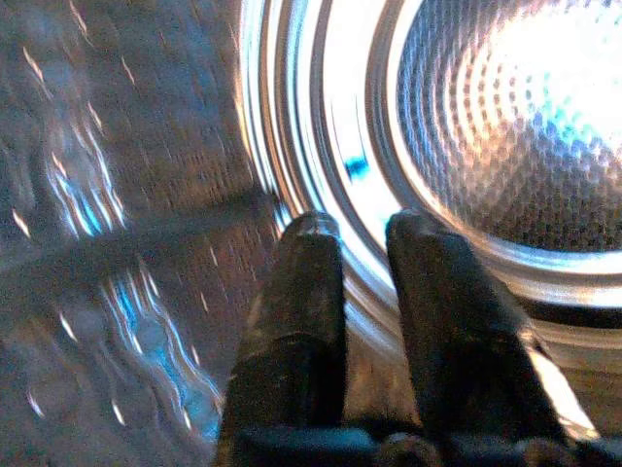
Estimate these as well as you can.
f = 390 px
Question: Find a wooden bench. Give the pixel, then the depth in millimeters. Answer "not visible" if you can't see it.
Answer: not visible

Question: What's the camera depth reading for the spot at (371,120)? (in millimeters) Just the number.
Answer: 453

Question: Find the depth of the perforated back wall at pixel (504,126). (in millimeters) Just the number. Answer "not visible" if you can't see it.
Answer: 404

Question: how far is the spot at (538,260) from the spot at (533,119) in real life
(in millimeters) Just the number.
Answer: 145

